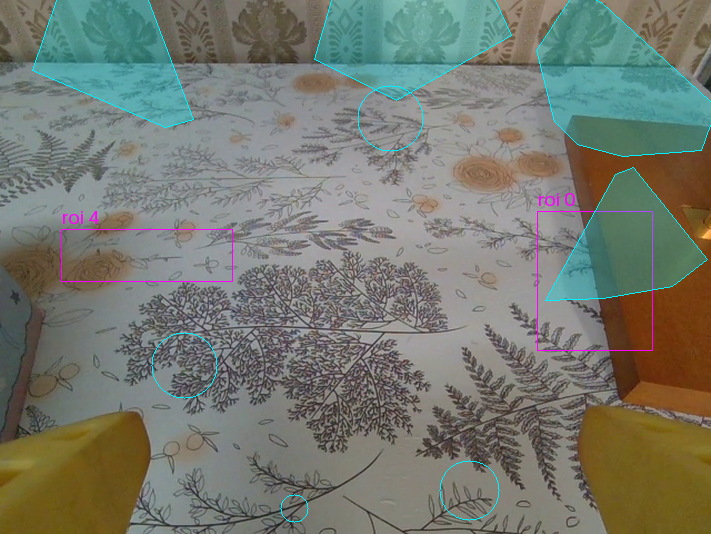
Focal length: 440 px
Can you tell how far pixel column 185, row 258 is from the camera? around 9.5 inches
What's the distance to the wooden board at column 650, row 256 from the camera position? around 8.6 inches
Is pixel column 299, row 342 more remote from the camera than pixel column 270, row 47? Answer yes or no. no
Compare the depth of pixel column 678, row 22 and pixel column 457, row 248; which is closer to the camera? pixel column 457, row 248
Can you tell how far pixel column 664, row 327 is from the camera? around 7.4 inches
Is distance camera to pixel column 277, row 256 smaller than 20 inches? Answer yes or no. yes
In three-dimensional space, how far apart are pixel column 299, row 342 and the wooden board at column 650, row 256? around 7.1 inches
